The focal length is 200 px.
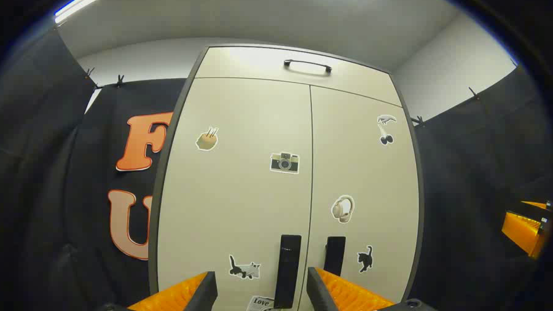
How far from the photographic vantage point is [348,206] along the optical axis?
0.298m

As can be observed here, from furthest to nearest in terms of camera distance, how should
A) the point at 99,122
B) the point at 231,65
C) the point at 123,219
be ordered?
the point at 99,122 → the point at 123,219 → the point at 231,65

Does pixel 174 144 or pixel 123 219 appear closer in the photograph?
pixel 174 144

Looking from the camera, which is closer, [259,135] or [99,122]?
[259,135]

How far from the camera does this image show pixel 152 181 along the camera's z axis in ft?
2.003

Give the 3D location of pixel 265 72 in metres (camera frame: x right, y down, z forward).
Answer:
(-0.019, -0.211, 0.402)

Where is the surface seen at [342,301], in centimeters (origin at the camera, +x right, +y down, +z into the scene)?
(4.3, 9.4, 8.0)

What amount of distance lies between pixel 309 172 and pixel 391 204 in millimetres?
172

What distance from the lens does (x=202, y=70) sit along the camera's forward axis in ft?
1.284

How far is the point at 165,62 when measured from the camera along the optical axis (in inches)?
63.93

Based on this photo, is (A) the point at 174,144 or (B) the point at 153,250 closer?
(B) the point at 153,250

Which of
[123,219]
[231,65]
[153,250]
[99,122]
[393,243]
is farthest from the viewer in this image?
[99,122]

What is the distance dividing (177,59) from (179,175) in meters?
2.026

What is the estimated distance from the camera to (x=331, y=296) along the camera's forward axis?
89mm

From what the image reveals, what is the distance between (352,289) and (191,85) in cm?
45.1

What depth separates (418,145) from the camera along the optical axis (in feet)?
1.196

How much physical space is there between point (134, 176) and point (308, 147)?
657 mm

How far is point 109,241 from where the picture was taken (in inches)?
19.20

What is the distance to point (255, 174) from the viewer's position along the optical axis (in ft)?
1.000

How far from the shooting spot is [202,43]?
1.833 m

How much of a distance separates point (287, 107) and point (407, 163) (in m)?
0.274

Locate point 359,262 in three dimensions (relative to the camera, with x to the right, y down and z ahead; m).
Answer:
(0.146, 0.194, 0.262)

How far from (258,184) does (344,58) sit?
45.2 cm
